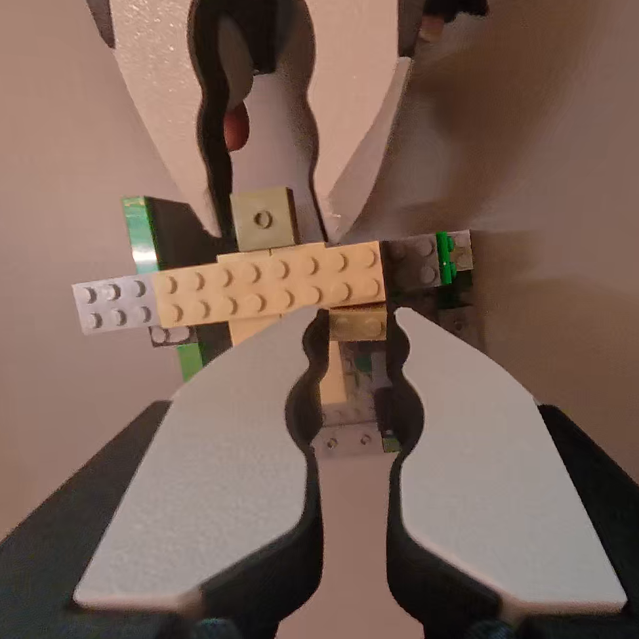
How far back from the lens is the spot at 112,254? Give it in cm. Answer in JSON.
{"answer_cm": 26}
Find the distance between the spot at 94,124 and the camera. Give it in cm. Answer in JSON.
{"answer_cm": 25}
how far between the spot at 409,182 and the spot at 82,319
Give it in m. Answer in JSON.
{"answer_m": 0.14}
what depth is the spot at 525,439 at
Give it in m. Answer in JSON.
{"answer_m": 0.08}
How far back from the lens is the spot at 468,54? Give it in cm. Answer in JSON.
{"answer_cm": 22}
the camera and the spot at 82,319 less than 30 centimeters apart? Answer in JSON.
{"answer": true}
